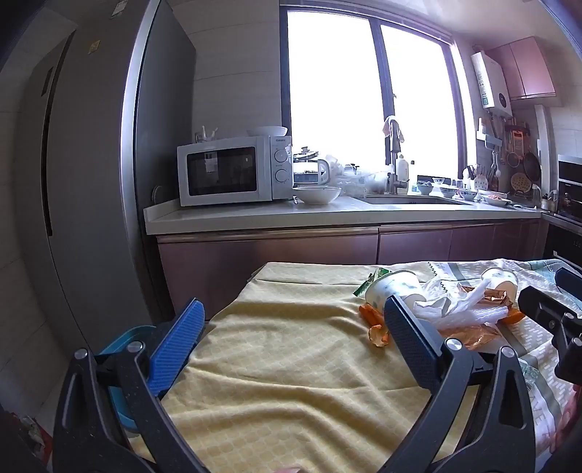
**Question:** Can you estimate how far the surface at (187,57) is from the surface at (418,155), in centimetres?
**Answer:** approximately 157.4 cm

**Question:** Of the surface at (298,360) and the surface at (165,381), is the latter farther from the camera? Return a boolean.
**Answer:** false

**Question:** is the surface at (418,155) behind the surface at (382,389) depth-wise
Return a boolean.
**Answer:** true

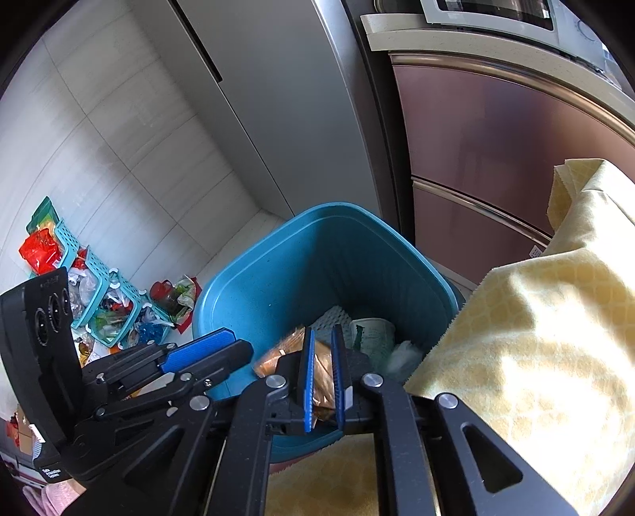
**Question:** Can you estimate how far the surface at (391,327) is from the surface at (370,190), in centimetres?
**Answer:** approximately 41.1 cm

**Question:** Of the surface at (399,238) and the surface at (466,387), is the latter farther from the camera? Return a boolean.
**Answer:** false

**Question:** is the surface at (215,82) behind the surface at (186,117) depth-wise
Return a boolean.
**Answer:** false

